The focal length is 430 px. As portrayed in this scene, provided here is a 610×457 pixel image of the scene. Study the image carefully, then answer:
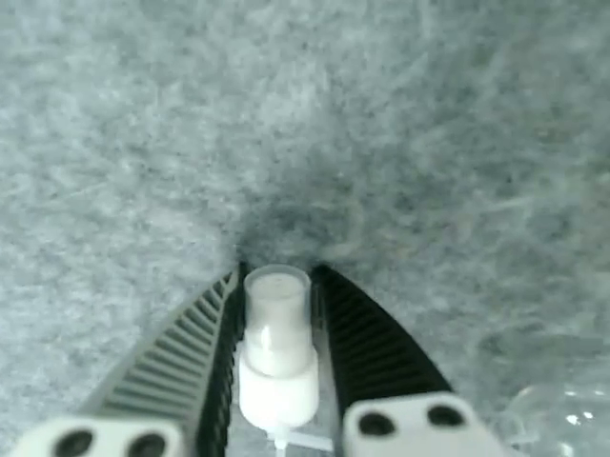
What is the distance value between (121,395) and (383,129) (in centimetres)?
7.5

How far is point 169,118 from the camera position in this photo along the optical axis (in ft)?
0.305

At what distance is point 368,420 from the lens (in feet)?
0.248

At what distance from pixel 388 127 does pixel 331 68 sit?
1.7cm

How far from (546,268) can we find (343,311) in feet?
0.172

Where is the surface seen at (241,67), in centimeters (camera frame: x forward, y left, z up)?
(8.7, 1.3, 3.3)

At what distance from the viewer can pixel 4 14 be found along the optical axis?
0.275 feet

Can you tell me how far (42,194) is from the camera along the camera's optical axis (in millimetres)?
104

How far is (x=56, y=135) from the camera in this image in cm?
9.6

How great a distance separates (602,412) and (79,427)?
0.146 m

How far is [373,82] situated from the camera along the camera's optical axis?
0.087 metres

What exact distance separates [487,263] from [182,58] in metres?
0.085

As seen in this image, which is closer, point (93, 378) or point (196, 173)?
point (196, 173)

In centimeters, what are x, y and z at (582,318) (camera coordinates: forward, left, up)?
(11.7, -7.5, -2.3)

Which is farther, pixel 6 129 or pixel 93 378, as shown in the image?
pixel 93 378

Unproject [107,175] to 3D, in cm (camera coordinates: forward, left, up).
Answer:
(10.1, 4.6, 1.3)

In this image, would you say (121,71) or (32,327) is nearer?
(121,71)

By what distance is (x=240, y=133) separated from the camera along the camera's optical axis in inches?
3.70

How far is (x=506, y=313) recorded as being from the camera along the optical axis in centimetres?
11.7

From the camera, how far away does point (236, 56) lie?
0.282 ft

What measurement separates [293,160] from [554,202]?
6.1 cm
